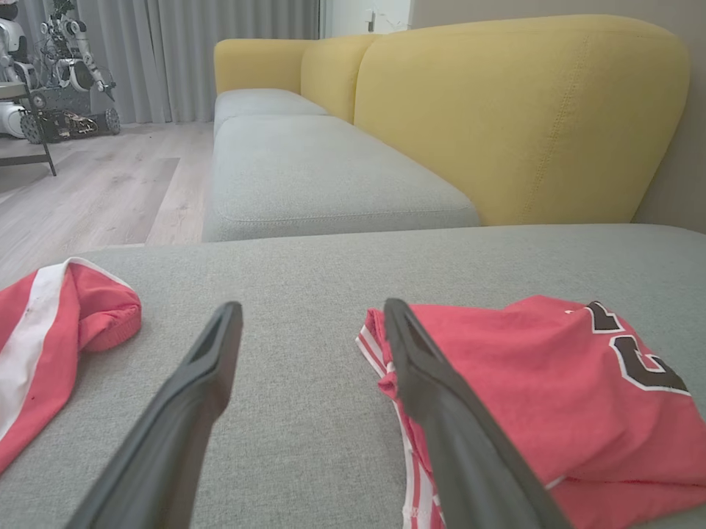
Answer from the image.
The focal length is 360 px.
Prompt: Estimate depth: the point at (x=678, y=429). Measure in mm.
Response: 235 mm.

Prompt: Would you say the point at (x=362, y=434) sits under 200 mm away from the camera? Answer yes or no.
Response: No.

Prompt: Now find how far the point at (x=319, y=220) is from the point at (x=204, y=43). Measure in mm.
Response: 3348 mm.

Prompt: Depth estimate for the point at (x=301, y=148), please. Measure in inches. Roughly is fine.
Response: 38 in.

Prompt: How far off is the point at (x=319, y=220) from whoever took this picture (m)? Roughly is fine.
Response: 0.66 m.

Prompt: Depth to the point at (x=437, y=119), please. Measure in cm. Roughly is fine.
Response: 99 cm.

